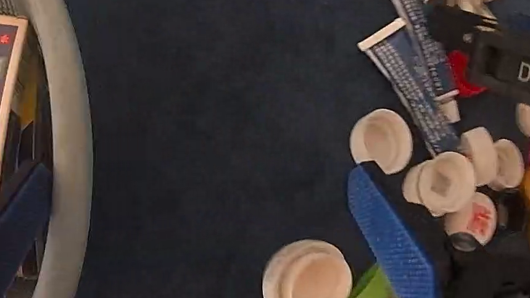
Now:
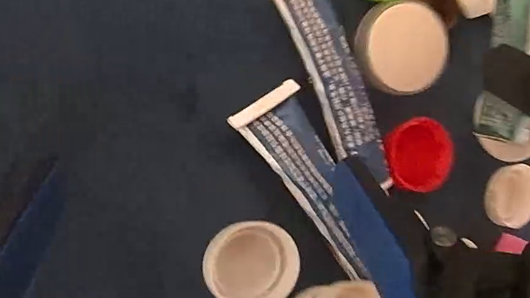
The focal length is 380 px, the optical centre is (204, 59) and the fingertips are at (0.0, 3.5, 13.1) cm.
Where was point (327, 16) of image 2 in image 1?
out of view
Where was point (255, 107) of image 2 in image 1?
[374, 37]
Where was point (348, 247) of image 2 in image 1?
[437, 132]
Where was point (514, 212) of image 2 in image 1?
out of view
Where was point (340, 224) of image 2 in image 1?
[430, 117]
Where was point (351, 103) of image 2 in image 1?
[430, 37]
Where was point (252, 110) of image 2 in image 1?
[372, 39]
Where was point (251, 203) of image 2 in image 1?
[377, 99]
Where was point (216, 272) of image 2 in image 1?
[361, 142]
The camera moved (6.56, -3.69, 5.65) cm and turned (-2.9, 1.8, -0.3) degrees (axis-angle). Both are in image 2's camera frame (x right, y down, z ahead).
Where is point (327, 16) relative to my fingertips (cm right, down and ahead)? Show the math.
In image 1: out of view, so can't triangulate
Estimated depth ≈ 14.1 cm
Right of the camera ≈ 4.7 cm
Down from the camera ≈ -1.7 cm
Offset = (right, down, depth) - fingertips = (4.7, -1.7, 14.1) - (0.0, 3.5, 13.1) = (4.7, -5.2, 1.0) cm
Would closing now pinch that exact spot? no
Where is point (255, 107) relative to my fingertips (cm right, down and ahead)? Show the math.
In image 1: (374, 37)
Lens distortion: too large to triangulate
Estimated depth ≈ 13.2 cm
Right of the camera = (x - centre x) * depth / focal length = (255 - 204) * 13.2 / 380 = 1.8 cm
Down from the camera = (y - centre y) * depth / focal length = (107 - 59) * 13.2 / 380 = 1.7 cm
Offset = (right, down, depth) - fingertips = (1.8, 1.7, 13.2) - (0.0, 3.5, 13.1) = (1.8, -1.8, 0.1) cm
Would closing now pinch that exact spot? maybe
